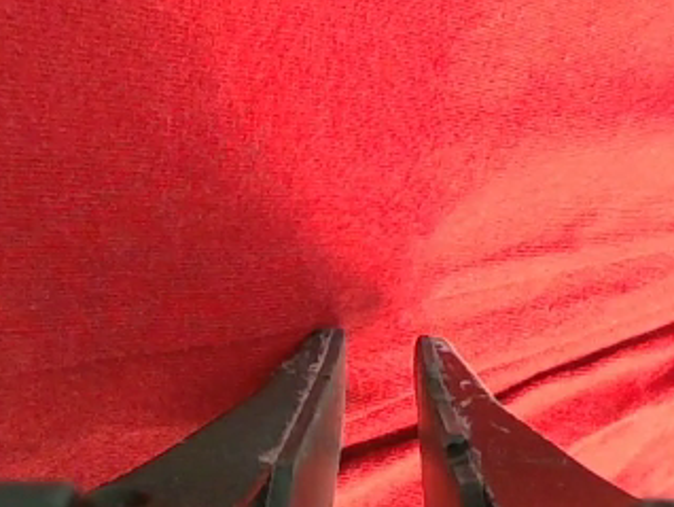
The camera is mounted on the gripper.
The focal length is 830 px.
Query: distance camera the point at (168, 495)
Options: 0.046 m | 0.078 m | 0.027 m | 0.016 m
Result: 0.078 m
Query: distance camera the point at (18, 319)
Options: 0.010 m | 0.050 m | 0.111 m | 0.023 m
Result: 0.111 m
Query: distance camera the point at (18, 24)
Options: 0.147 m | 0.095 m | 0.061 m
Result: 0.095 m
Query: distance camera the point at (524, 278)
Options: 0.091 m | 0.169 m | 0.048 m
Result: 0.169 m
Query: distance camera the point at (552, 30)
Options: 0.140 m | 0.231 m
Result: 0.140 m
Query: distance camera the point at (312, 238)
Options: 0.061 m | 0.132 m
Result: 0.132 m
